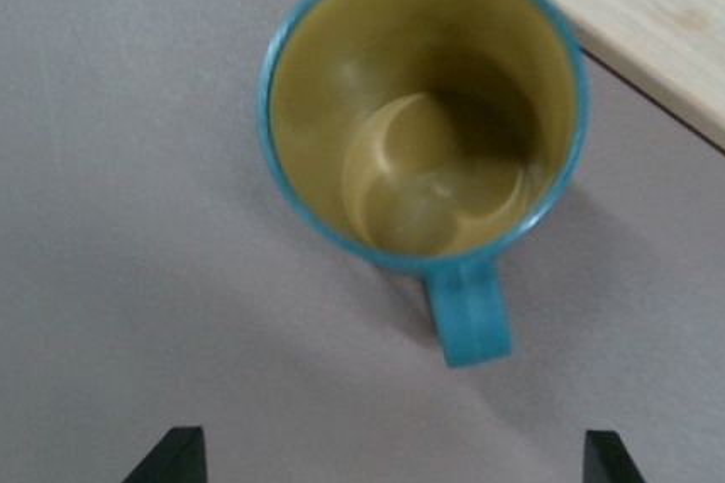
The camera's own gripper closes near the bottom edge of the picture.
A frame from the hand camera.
Query: Please estimate how far the handle at pixel (470, 312) lies ahead of the gripper tips along its pointing axis.
Result: 0.2 inches
Query: The gripper needs to line up with the handle at pixel (470, 312); what side-to-side move does that take?
Result: 0.7 inches to the right
Query: Vertical offset of the handle at pixel (470, 312) w.r.t. gripper axis, tool frame.
Result: 1.5 inches up
